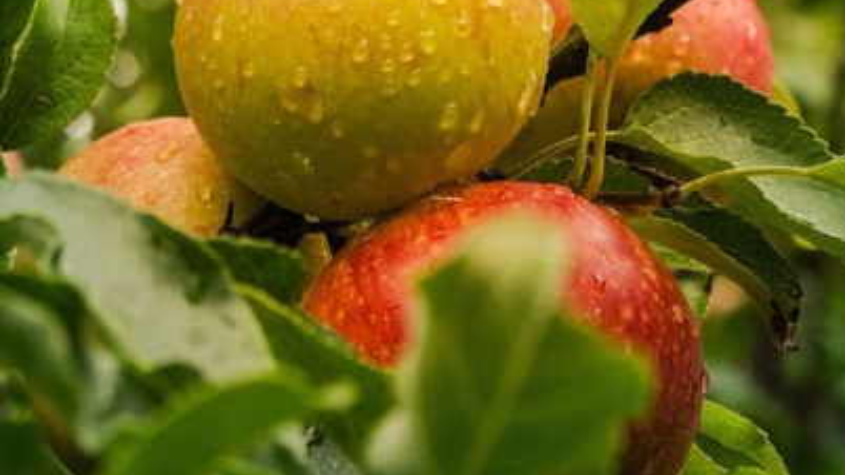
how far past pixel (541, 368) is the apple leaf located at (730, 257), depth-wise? 0.168 meters
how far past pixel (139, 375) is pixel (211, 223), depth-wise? 0.117 meters
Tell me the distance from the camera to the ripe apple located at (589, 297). 0.433 meters
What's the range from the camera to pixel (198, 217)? 0.478 meters
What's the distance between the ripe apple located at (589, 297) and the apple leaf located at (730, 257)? 0.061 meters
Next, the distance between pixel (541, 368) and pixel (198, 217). 0.175 meters
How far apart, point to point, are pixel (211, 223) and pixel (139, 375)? 0.118 meters
